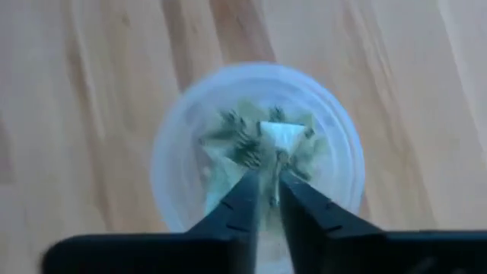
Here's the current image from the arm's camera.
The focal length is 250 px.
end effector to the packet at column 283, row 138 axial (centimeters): 2.8
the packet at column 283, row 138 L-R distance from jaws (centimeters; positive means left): -0.8
